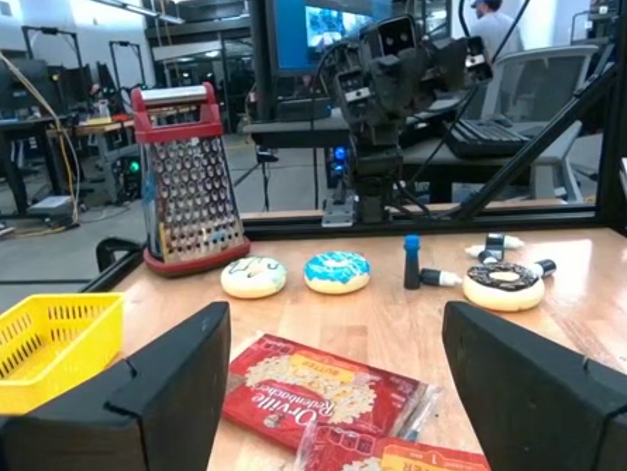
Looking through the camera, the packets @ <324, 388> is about 14.2 inches away.
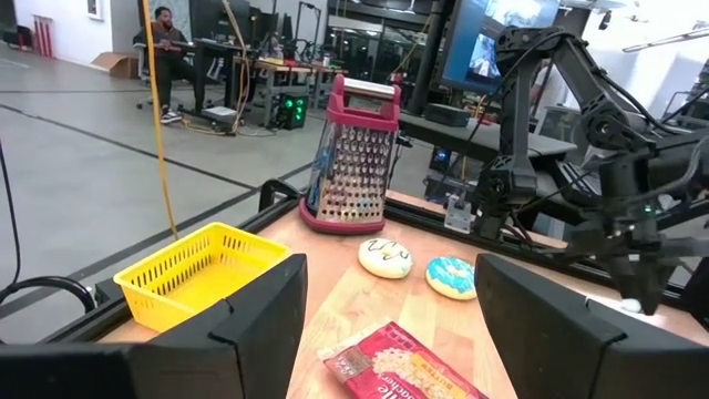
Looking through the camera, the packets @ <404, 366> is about 14.0 inches away.
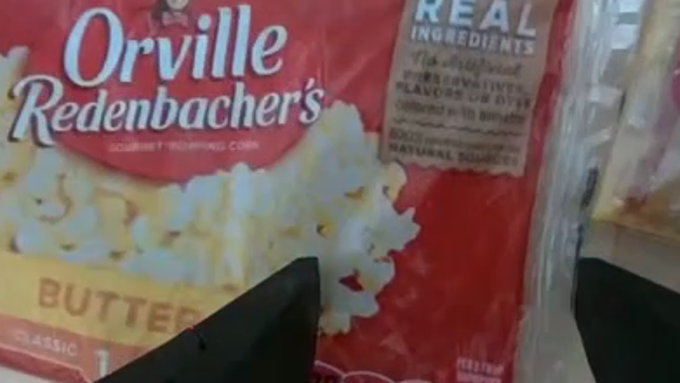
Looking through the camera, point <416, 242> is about 3.9 inches away.
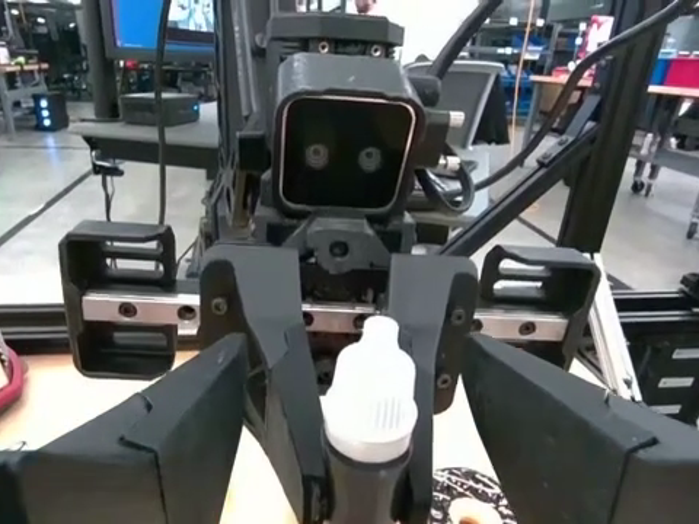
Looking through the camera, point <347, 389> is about 3.6 inches away.
